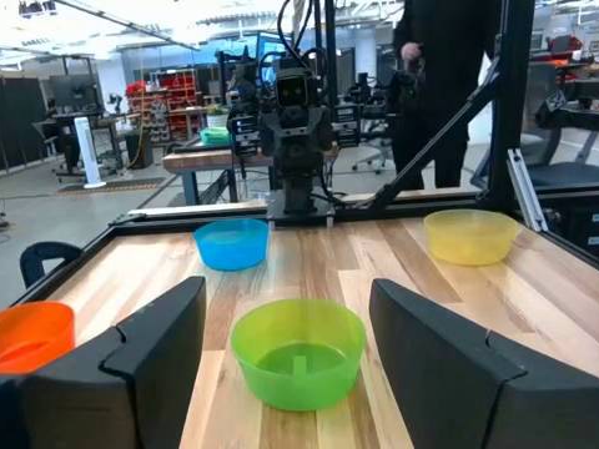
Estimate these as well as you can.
Horizontal and vertical move so the jaws point at the green bowl @ x=298, y=352 in centimeters? Positive means left and up. -3.0, -20.1
Quick one: depth of the green bowl @ x=298, y=352 in centimeters? 40.6
